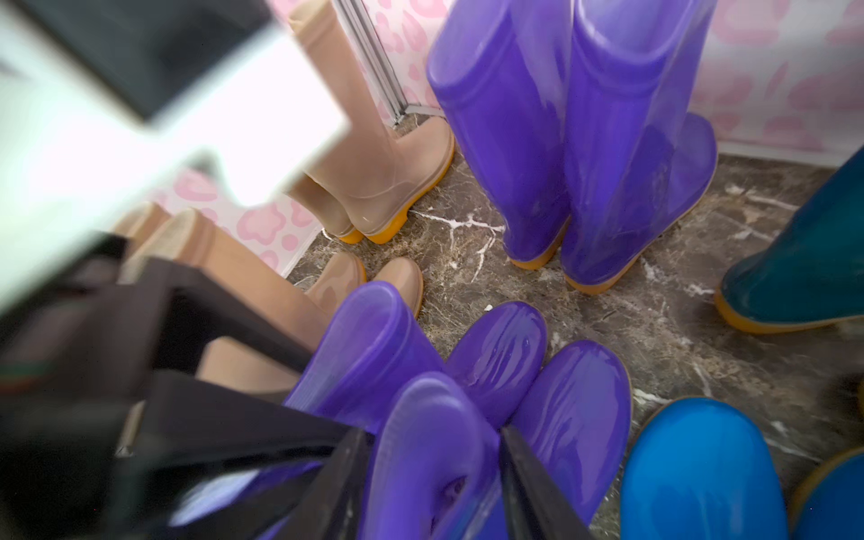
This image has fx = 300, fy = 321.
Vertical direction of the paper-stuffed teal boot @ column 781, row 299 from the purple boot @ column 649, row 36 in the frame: down
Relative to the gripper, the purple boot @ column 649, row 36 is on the right.
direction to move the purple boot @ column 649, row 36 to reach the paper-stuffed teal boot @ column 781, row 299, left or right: right
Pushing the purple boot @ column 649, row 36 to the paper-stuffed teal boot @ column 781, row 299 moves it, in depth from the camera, farther
